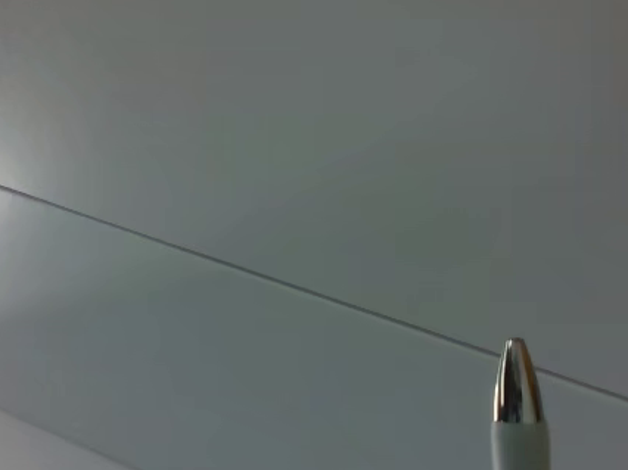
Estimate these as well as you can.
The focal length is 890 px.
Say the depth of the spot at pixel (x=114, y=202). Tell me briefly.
62.5 cm.
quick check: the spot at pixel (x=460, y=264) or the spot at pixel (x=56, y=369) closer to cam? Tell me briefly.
Closer: the spot at pixel (x=460, y=264)
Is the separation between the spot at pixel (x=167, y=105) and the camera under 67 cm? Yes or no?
Yes
